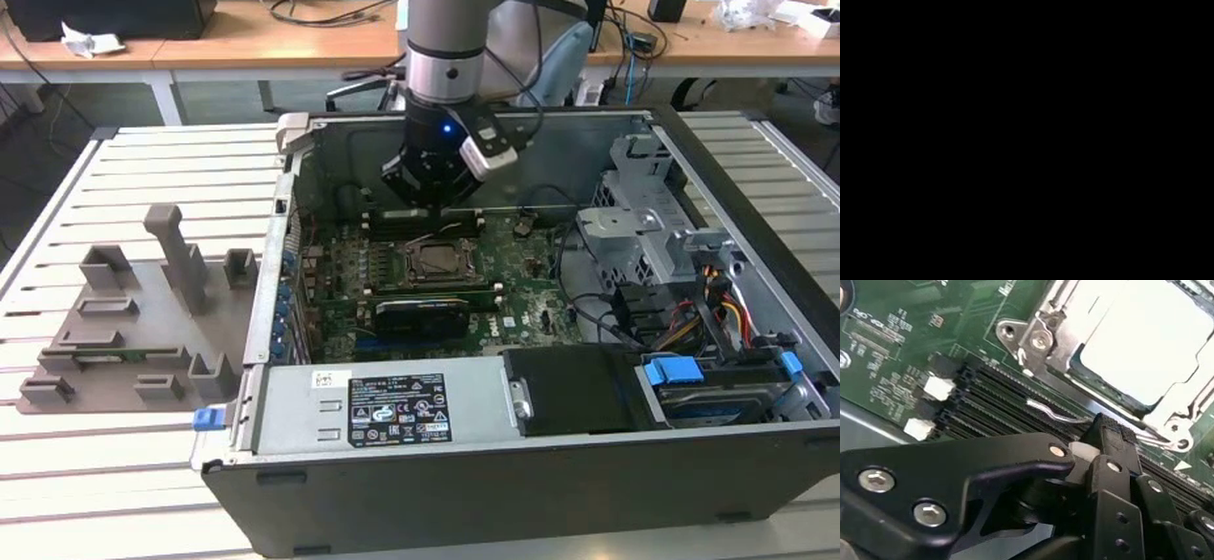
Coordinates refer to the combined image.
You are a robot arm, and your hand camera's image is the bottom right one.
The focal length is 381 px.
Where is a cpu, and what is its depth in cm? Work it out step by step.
Pixel: (1156, 329)
Opposite edges: (1117, 388), (1183, 292)
Span in pixels = √((1183 − 1117)² + (388 − 292)²) = 116 px
Real span ≈ 4.4 cm
Distance from the camera = focal length × real span / span in pixels = 381 × 4.4 / 116 = 14.5 cm
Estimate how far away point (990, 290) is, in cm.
14.5
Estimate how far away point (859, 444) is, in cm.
16.3
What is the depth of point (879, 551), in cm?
6.9
